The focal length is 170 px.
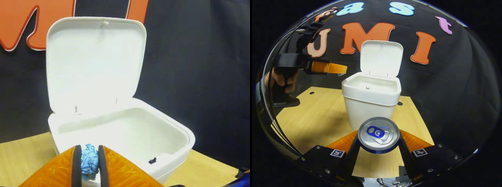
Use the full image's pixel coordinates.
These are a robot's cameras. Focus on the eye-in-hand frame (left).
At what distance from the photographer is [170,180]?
0.465 meters

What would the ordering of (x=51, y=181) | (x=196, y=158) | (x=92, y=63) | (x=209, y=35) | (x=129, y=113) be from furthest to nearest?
(x=209, y=35)
(x=196, y=158)
(x=129, y=113)
(x=92, y=63)
(x=51, y=181)

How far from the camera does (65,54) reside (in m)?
0.236

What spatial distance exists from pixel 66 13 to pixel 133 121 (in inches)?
13.82

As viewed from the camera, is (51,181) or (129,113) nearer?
(51,181)

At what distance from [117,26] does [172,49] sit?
56.4cm

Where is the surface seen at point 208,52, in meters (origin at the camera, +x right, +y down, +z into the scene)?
(0.442, -0.223, 0.757)

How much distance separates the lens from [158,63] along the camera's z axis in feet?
2.403

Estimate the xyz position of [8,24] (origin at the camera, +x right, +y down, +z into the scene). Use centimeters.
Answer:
(-25.7, -17.5, 27.4)

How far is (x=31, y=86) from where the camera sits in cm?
41.0

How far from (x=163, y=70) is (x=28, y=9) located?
0.646 metres

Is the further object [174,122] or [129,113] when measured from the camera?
[129,113]

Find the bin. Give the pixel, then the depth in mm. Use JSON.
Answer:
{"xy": [119, 136], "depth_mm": 412}

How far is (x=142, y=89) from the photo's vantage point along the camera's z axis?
0.739 m

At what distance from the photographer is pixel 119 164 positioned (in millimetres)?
120

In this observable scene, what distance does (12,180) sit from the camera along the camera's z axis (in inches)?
13.92

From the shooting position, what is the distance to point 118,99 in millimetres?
357

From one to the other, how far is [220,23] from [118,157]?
86.1 cm
